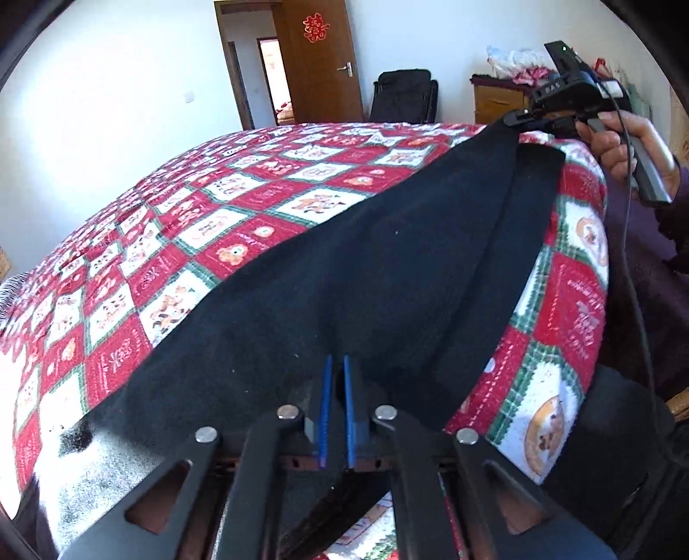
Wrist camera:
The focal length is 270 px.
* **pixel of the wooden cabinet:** x=499, y=101
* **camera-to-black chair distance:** 1.421 metres
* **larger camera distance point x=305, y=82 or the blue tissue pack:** not in frame
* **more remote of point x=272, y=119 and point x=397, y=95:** point x=272, y=119
